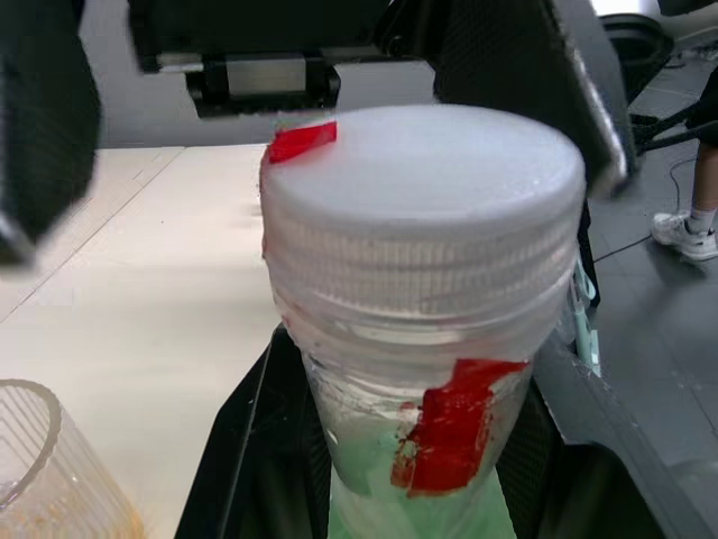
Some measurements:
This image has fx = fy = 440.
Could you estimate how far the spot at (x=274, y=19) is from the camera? 9.4 centimeters
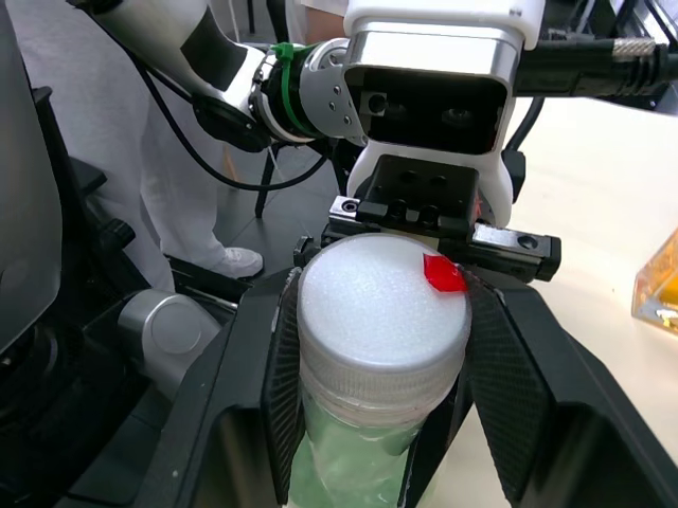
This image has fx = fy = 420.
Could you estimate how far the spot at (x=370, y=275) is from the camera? 9.8 centimeters
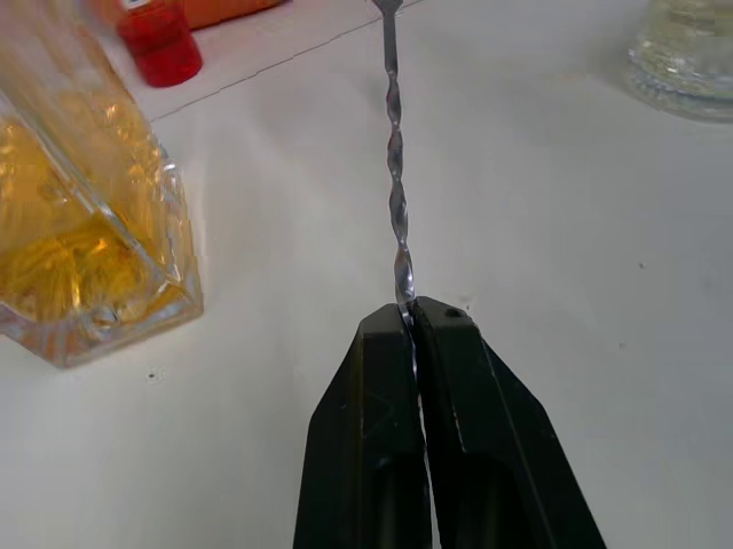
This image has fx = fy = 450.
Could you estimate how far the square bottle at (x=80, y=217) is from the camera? 12.5 centimeters
